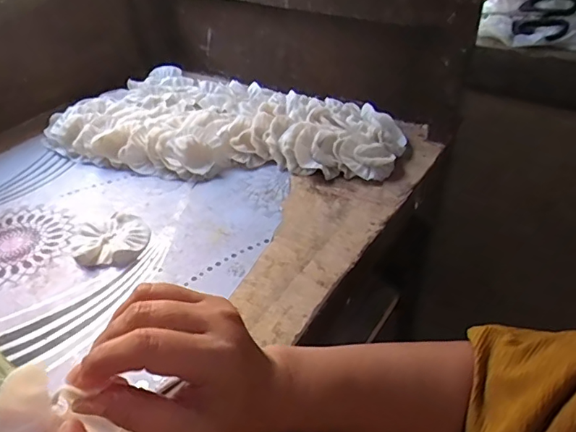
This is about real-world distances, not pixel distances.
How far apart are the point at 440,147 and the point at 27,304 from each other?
493mm

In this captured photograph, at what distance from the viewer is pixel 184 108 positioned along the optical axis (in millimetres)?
712

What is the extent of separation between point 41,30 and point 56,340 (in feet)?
1.688

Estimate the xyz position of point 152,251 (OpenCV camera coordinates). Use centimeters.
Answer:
(-13.5, 3.5, 49.8)

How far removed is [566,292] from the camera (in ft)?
2.473

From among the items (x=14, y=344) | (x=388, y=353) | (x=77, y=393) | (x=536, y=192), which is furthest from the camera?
(x=536, y=192)

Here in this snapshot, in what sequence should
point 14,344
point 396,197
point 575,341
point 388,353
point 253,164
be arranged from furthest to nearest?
point 253,164
point 396,197
point 14,344
point 388,353
point 575,341

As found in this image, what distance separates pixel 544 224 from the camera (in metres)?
0.719

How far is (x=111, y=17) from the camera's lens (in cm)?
80.3

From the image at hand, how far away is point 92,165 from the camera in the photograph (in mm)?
626

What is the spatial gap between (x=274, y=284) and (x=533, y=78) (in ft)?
1.422

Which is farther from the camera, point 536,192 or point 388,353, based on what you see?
point 536,192

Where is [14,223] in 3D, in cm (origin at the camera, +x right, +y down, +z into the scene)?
(-29.5, 0.8, 53.9)

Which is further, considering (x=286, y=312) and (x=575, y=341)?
(x=286, y=312)

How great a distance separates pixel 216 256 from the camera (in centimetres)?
49.3

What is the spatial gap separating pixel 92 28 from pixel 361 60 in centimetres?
43.6

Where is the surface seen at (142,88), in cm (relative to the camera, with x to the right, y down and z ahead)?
(-21.7, -18.9, 74.2)

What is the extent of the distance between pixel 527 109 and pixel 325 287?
0.403 meters

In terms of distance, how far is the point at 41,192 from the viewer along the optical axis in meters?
0.582

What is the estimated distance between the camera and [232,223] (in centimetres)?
53.1

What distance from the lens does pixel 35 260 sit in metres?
0.493

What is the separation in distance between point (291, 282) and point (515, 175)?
1.399 feet

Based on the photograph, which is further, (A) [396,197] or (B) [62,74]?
(B) [62,74]
